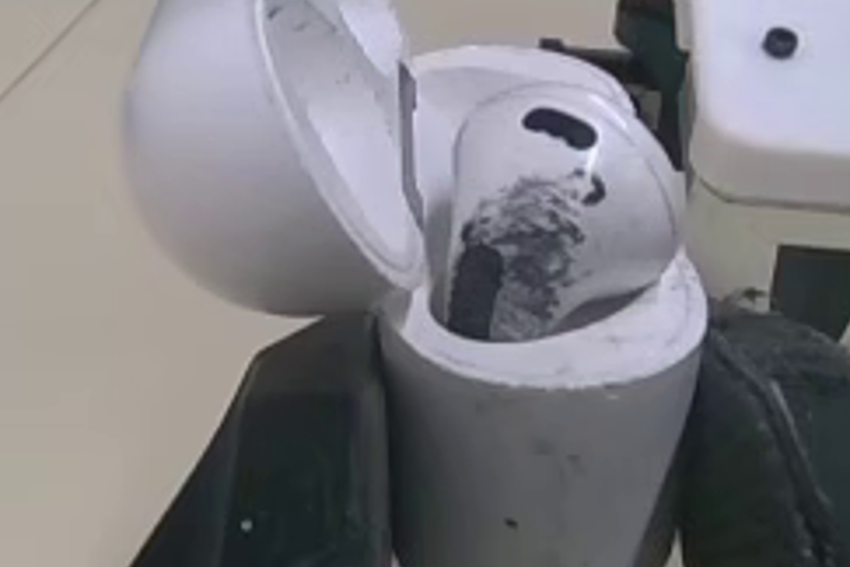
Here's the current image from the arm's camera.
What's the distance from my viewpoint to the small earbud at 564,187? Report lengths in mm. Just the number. 83
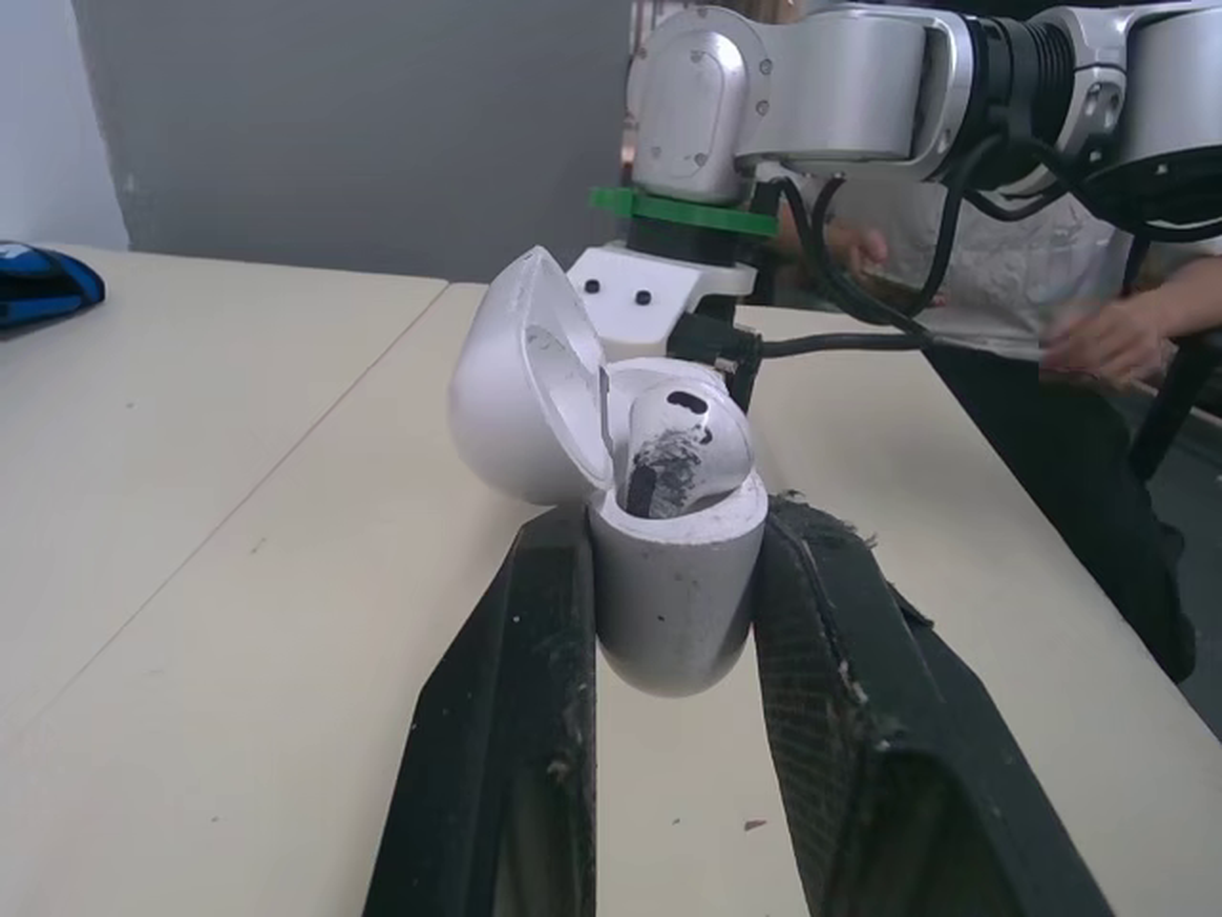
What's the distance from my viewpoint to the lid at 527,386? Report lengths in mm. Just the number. 89
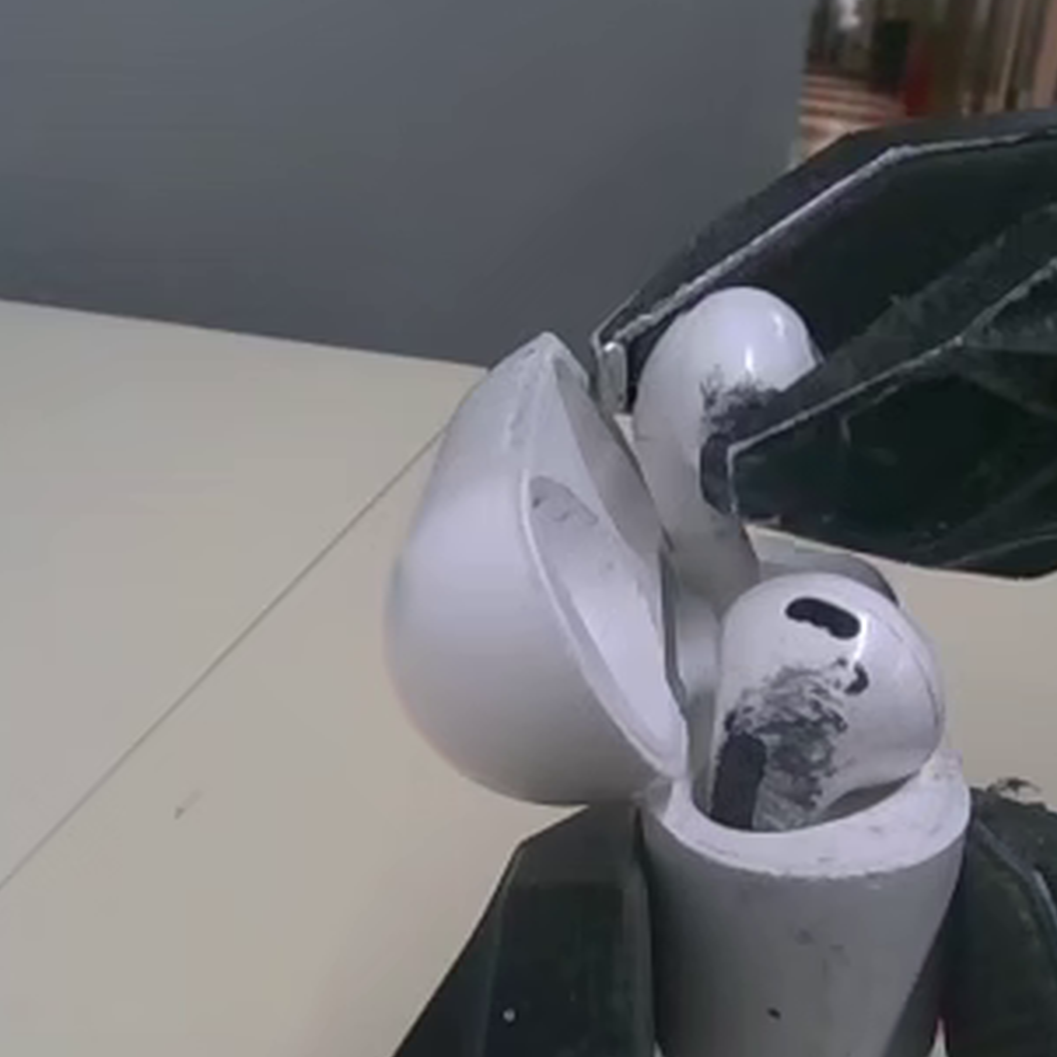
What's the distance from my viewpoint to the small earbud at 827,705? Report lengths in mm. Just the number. 82
